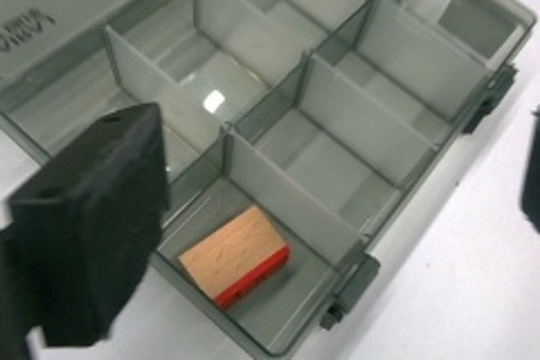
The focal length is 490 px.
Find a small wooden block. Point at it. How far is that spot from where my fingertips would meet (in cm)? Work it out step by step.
Where the fingertips would meet: at (356, 161), depth ≈ 11.2 cm
Small wooden block: at (241, 253), depth ≈ 18.3 cm
Forward = object depth - fingertip depth = 18.3 - 11.2 = 7.1 cm
Right of the fingertips ≈ -3.7 cm
Down from the fingertips ≈ 3.6 cm
Total distance = sqrt(forward^2 + right^2 + down^2) = sqrt(7.1^2 + (-3.7)^2 + 3.6^2) = 8.8 cm
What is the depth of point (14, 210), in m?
0.066
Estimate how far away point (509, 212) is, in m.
0.232
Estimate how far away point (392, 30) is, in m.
0.229
